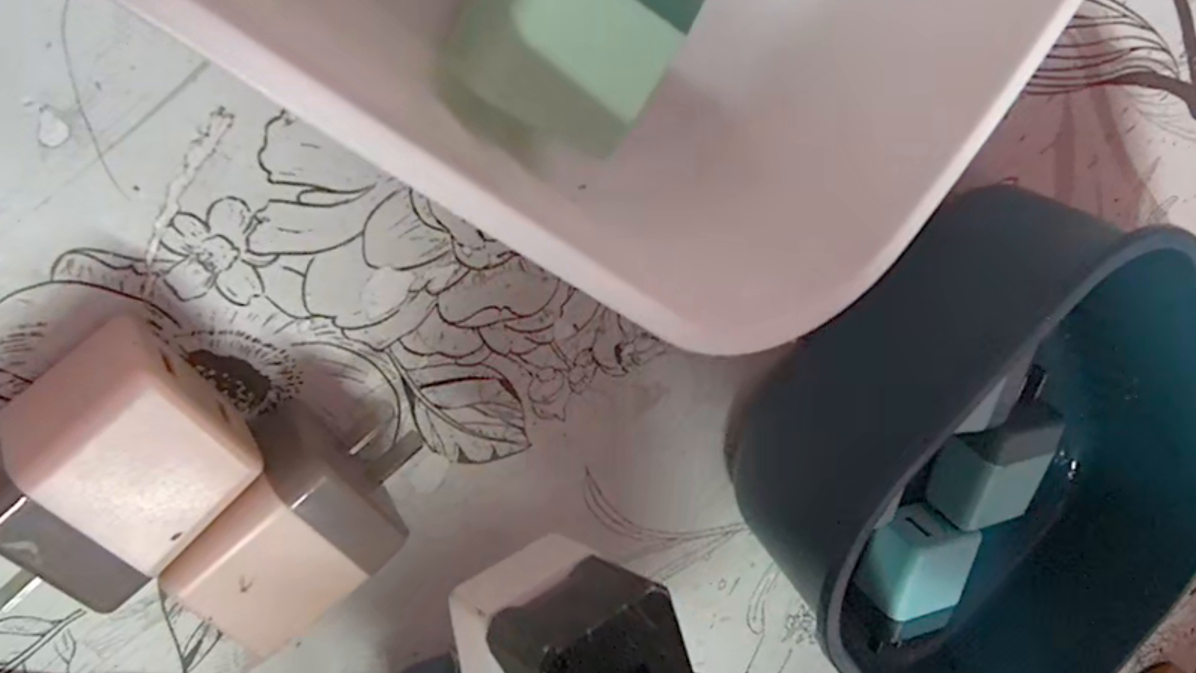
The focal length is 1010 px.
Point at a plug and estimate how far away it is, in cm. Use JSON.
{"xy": [118, 452], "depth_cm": 19.9}
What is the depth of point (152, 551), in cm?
21.3
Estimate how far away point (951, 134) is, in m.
0.232
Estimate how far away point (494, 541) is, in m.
0.303
